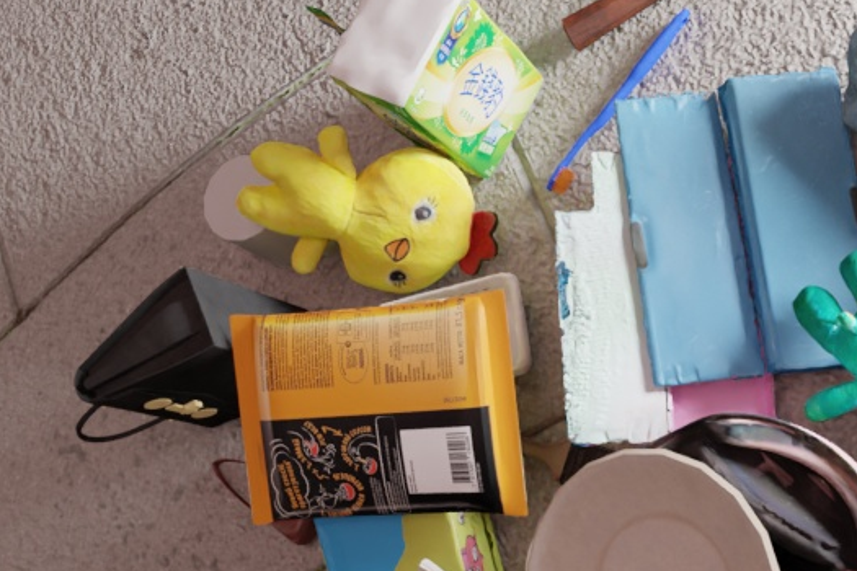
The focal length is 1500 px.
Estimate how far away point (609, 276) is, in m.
1.097
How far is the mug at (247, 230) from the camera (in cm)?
127.3
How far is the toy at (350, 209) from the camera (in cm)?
120.8
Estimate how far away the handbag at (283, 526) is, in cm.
126.5
